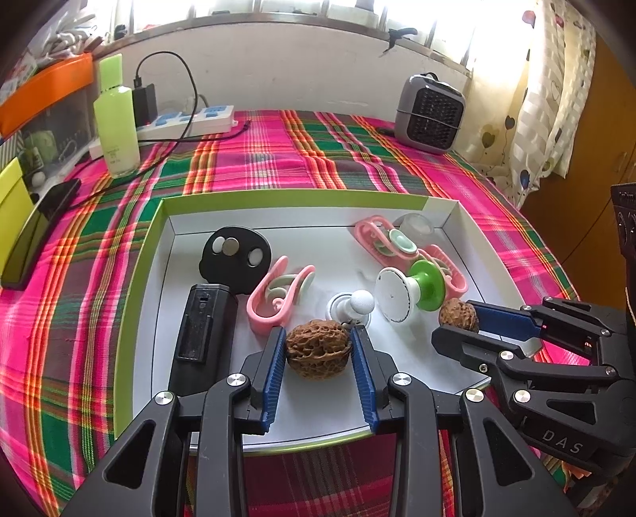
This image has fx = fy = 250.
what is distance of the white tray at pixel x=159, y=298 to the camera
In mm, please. 127 millimeters.
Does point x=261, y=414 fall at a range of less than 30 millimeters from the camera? No
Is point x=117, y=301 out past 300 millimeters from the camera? No
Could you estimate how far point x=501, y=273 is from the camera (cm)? Close to 14.8 centimeters.
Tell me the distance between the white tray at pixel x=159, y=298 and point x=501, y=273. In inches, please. Around 9.4 inches.
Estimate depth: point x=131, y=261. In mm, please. Point x=131, y=261 sits about 143 millimeters away.
